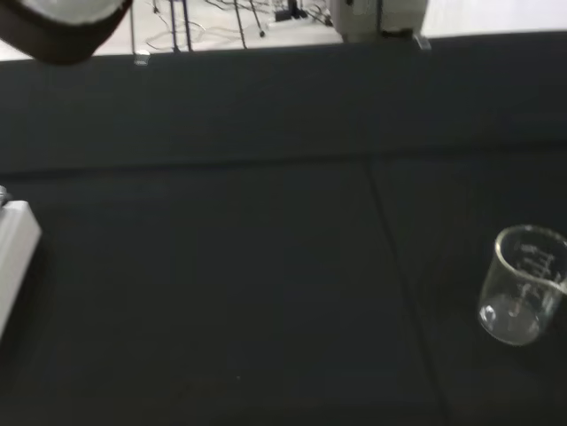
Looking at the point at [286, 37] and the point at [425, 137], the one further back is the point at [286, 37].
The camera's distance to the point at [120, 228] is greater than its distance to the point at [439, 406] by 0.155 metres.
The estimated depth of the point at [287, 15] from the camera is 3.154 metres.
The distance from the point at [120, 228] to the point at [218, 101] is 0.286 metres.
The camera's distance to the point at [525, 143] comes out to 0.746 metres.
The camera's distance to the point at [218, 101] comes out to 0.823 metres.
